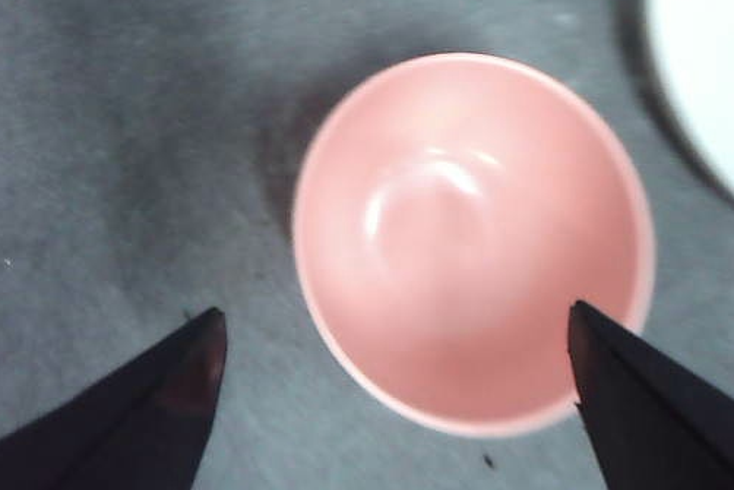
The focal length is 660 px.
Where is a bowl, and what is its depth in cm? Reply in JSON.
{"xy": [471, 201], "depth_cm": 26.9}
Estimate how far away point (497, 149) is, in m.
0.263
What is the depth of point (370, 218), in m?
0.256
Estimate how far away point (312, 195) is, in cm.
21.1
